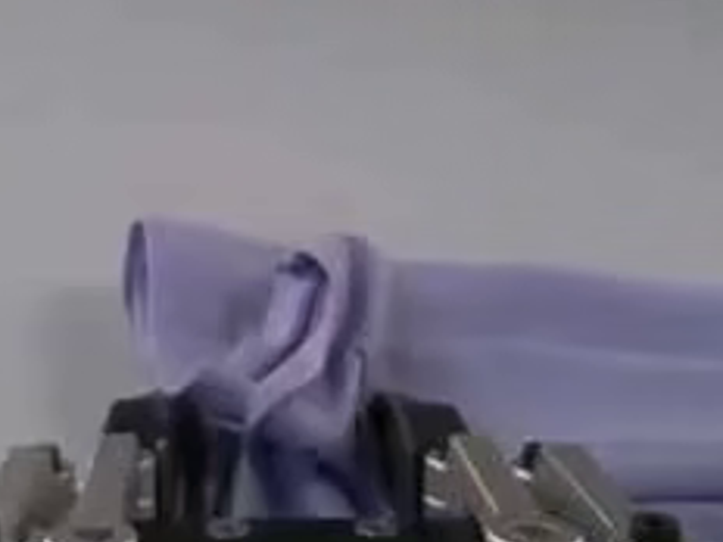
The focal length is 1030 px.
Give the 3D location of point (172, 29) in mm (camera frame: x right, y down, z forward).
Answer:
(-82, -104, 432)

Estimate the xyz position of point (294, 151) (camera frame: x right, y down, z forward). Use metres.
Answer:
(-0.025, -0.043, 0.361)

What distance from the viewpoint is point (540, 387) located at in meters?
0.282

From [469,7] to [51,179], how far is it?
0.882 feet

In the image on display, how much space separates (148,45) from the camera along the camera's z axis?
1.363 ft

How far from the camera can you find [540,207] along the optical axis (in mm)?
361

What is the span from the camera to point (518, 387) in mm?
281

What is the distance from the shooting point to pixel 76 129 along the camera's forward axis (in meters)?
0.346

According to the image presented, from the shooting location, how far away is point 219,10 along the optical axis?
18.01 inches

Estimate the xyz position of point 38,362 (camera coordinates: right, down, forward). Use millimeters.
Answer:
(-80, 23, 248)

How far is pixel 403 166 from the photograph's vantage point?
1.203 ft

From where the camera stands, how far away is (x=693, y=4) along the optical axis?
1.888ft

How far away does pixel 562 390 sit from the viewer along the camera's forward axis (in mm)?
283
